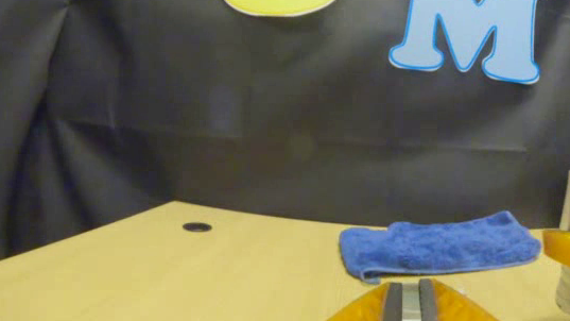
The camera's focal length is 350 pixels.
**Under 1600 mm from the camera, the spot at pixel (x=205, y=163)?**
Yes.

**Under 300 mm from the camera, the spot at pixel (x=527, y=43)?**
No.

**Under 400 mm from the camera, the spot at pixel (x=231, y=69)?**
No.

